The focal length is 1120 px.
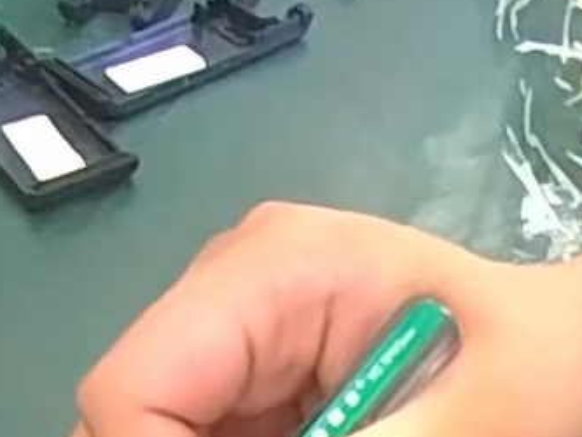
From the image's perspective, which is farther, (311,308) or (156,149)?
(156,149)

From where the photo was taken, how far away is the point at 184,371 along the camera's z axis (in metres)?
0.21

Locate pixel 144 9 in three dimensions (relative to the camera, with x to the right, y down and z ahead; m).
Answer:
(-0.058, -0.083, 0.457)

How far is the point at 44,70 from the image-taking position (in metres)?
0.42

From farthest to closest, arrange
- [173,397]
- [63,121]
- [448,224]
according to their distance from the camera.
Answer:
[63,121] > [448,224] > [173,397]

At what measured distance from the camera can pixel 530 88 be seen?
16.99 inches

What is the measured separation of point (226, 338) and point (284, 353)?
1.3 centimetres

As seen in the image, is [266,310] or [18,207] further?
[18,207]

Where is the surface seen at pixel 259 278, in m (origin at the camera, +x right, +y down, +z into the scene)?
(-0.006, 0.012, 0.216)

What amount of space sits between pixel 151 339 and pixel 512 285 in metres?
0.08

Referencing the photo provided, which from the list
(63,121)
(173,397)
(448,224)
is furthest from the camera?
(63,121)

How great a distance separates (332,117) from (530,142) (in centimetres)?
7.2

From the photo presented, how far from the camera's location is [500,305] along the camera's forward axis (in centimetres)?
22.7

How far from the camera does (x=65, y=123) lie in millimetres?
401

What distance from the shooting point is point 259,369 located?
0.22 meters

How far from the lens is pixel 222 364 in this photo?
21.2 cm

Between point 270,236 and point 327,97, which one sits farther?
point 327,97

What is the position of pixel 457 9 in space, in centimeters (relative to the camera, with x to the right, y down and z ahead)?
(7.2, -9.1, 49.1)

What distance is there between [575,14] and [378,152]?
0.14 m

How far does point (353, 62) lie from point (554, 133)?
91 mm

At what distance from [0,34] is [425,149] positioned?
0.547ft

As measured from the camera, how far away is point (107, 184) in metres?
0.37

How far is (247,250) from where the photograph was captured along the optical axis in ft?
0.72
